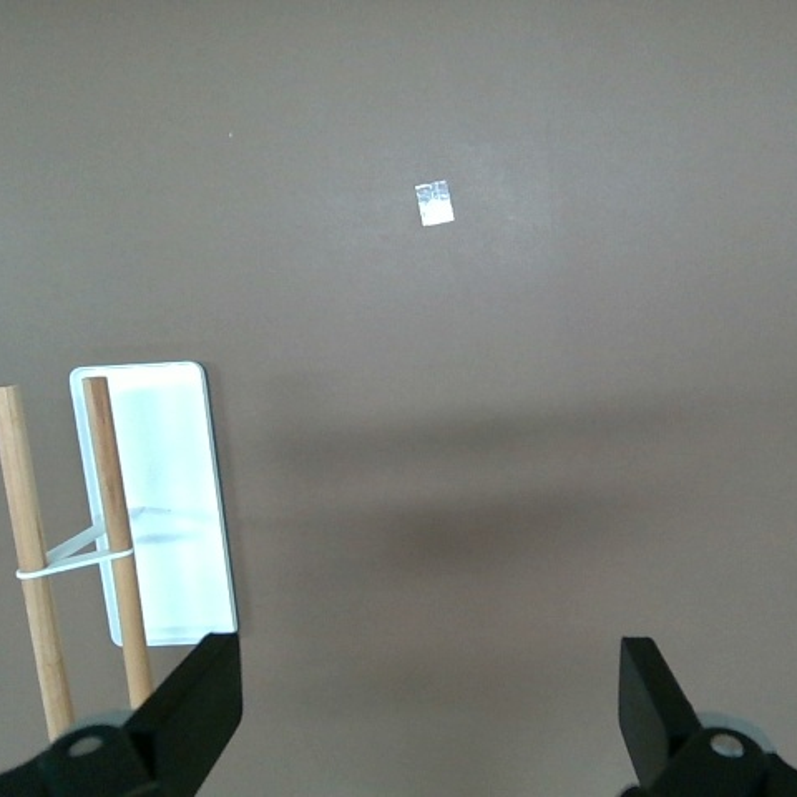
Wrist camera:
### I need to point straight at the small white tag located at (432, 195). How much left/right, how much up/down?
The move is 2.1 cm to the left and 19.2 cm up.

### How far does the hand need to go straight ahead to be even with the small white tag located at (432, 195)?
34.0 cm from the fingertips.

